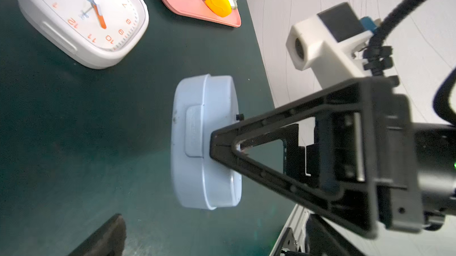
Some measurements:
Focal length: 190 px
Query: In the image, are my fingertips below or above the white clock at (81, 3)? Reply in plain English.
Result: The fingertips appear below the white clock at (81, 3) in the image.
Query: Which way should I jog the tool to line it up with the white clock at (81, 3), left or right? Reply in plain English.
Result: Horizontally, the white clock at (81, 3) is offset from the gripper to the left.
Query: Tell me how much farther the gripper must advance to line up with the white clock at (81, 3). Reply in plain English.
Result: The axial distance from the jaws to the white clock at (81, 3) is 12.1 cm.
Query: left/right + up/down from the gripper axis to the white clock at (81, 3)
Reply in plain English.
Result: In the gripper frame, pointing the fingers straight at the white clock at (81, 3) calls for a shift of 11.3 cm to the left and 9.9 cm up.
